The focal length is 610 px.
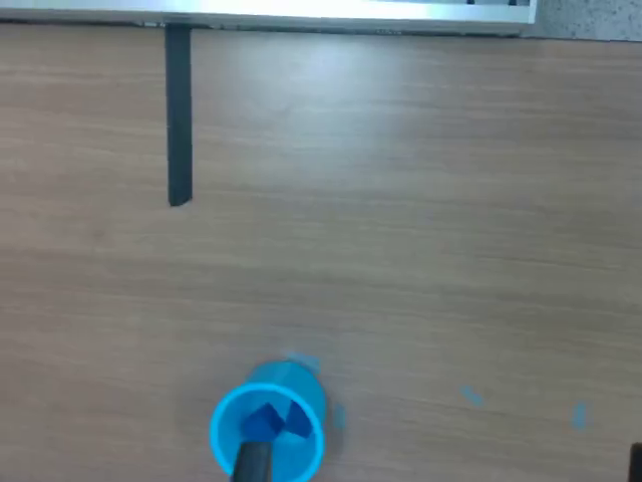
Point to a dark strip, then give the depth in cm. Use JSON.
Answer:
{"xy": [178, 114], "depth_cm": 55.7}

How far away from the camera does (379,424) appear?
0.58 metres

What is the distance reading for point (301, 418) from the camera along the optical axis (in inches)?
22.77

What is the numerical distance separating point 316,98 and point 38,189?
28.2 centimetres

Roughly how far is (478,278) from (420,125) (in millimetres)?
144

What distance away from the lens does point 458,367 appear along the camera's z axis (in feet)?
1.84

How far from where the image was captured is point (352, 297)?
1.851 feet

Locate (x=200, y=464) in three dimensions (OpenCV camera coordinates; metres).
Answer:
(-0.121, 0.223, 0.622)

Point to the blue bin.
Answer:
[290, 396]

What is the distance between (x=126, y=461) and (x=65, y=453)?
6.7 cm

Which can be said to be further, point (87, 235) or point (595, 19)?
point (595, 19)

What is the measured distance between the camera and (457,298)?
0.55m

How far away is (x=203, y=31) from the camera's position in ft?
1.77

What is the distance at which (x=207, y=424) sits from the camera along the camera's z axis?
0.61 metres

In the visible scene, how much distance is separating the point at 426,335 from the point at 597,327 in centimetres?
14.5

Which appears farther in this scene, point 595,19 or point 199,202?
point 595,19

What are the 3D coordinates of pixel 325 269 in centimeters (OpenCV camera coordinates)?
(0.5, 2.5, 56.3)

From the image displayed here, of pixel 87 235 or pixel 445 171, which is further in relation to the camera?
pixel 87 235

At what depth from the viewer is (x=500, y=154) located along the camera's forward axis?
0.52 m
